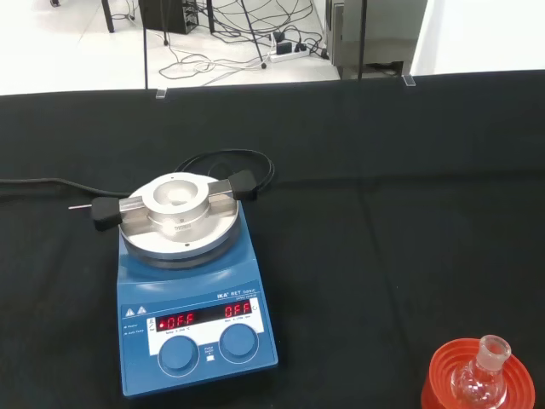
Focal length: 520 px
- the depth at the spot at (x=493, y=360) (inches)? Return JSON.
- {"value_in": 18.1}
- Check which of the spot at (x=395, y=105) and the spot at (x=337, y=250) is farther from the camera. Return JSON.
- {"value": "spot at (x=395, y=105)"}
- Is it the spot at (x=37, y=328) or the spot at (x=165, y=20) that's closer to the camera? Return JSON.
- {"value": "spot at (x=37, y=328)"}
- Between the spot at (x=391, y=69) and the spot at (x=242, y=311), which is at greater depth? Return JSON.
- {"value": "spot at (x=391, y=69)"}
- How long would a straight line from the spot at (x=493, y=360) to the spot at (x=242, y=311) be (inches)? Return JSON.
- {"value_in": 9.9}
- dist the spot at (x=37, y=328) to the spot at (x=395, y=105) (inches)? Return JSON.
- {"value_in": 27.9}
